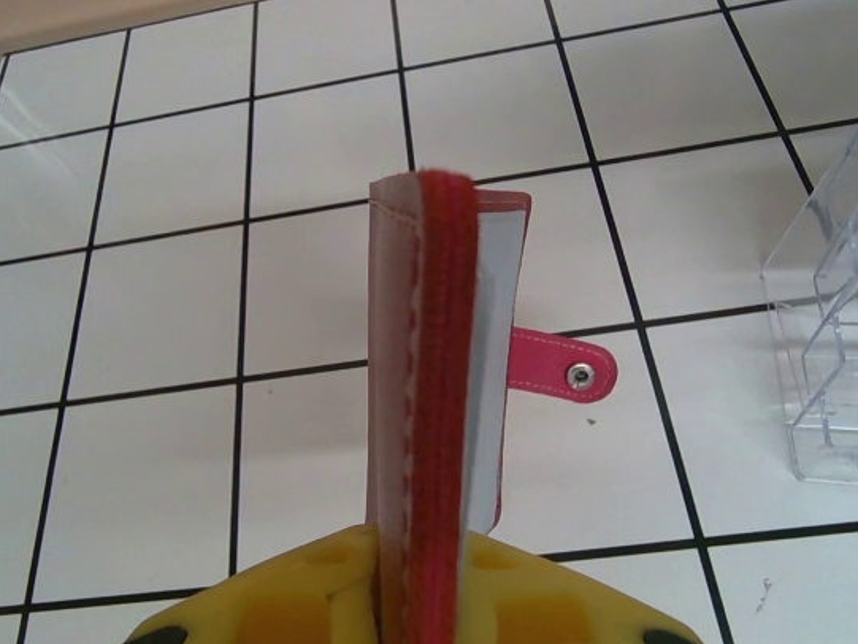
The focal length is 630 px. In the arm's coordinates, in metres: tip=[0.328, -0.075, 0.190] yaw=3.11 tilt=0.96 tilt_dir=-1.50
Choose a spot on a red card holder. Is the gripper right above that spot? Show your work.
Red card holder: at (441, 346)
Going straight down, the gripper lands at: (407, 561)
Error right in the image ≈ 0.010 m
Error up in the image ≈ 0.010 m
Image right, in the arm's axes = (cos(yaw), sin(yaw)) = (cos(3.11), sin(3.11)) = (-1.000, 0.032)
Image up, in the arm's axes = (-sin(yaw), cos(yaw)) = (-0.032, -1.000)
Move = error right × image right + error up × image up = 0.010 × (-1.000, 0.032) + 0.010 × (-0.032, -1.000) = (-0.010, -0.010) m
Goal = tip + move = (0.328, -0.075) + (-0.010, -0.010) = (0.318, -0.085) m
Length of the move = √((-0.010)² + (-0.010)²) = 0.014 m
Lined up (within 0.02 m)? 0.014 < 0.02, so yes
